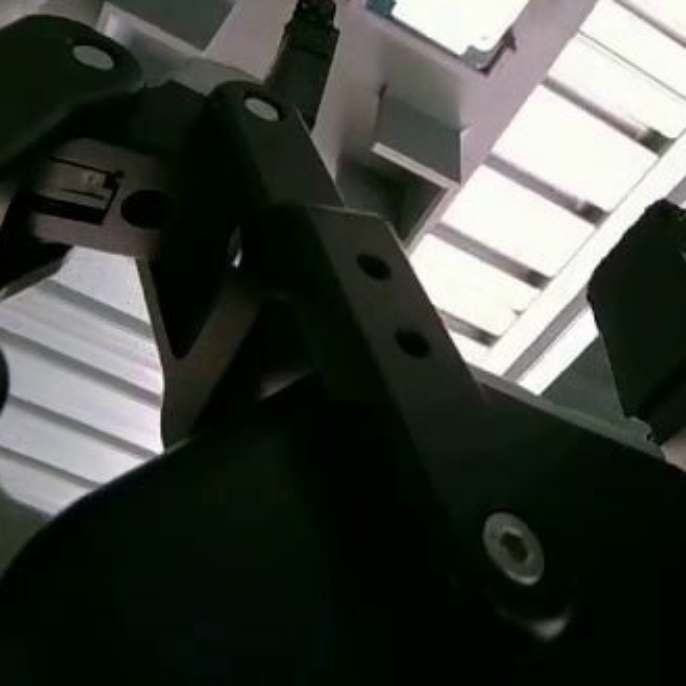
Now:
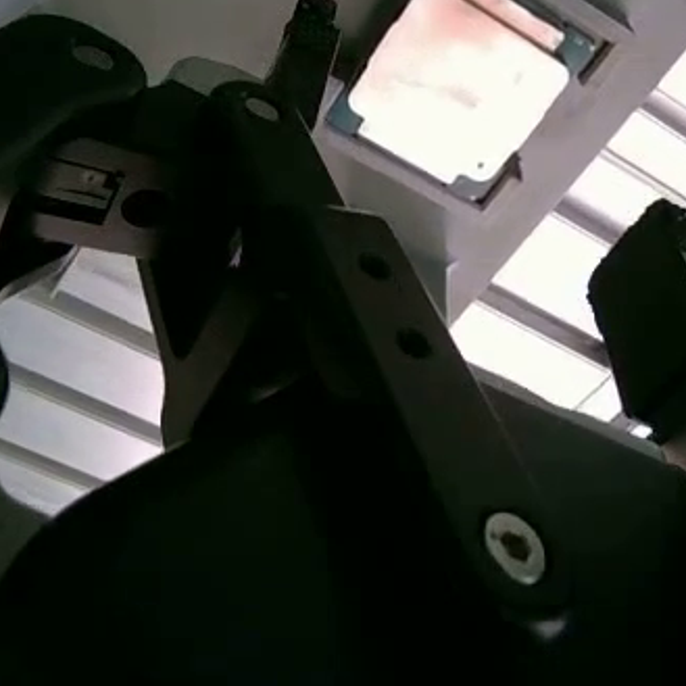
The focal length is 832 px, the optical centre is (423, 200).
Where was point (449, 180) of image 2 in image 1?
[461, 51]
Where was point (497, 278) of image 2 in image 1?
[498, 146]
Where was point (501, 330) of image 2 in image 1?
[508, 190]
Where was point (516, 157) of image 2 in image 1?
[511, 32]
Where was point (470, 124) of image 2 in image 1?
[475, 4]
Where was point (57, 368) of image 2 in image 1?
hidden
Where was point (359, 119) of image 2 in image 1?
[392, 3]
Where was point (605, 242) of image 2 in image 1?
[585, 112]
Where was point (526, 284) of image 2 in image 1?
[523, 150]
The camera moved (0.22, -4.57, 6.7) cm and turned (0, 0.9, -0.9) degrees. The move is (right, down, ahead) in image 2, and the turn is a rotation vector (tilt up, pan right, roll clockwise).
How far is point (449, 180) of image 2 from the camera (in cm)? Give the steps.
In image 1: (461, 51)
Lens distortion: small
Corrected for the turn = (461, 51) rotated by (0, -0.9, 0.9) degrees = (450, 52)
Parallax in y = 52 − 180 = -128 px
Pixels from centre = 52 − 200 = -148 px
Depth = (focal length × move down − pixels from centre × move ahead) ÷ parallax = (832 × (-4.57) − (-148) × 6.7) ÷ (-128) = (-3802.24 − (-991.6)) ÷ (-128) = -2810.64 ÷ (-128) = 22.0 cm
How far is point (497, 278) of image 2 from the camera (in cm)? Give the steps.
In image 1: (498, 146)
Lens distortion: small
Corrected for the turn = (498, 146) rotated by (0, -0.9, 0.9) degrees = (486, 147)
Parallax in y = 147 − 278 = -131 px
Pixels from centre = 147 − 200 = -53 px
Depth = (focal length × move down − pixels from centre × move ahead) ÷ parallax = (832 × (-4.57) − (-53) × 6.7) ÷ (-131) = (-3802.24 − (-355.1)) ÷ (-131) = -3447.14 ÷ (-131) = 26.3 cm
